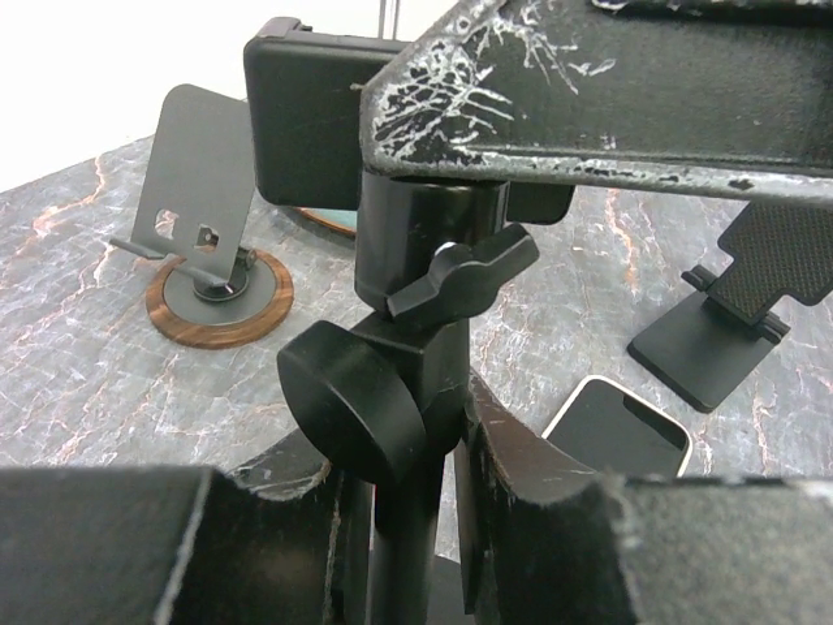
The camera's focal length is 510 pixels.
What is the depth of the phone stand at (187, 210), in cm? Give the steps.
Physical span ~ 14.0 cm
Edges: (162, 107), (222, 346)
Span in pixels = sqrt((222 - 162)**2 + (346 - 107)**2) = 246 px
Distance = focal length * physical span / span in pixels = 510 * 14.0 / 246 = 29.0 cm
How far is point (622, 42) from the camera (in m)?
0.067
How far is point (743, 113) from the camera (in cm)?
6.9
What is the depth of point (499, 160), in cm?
7.3
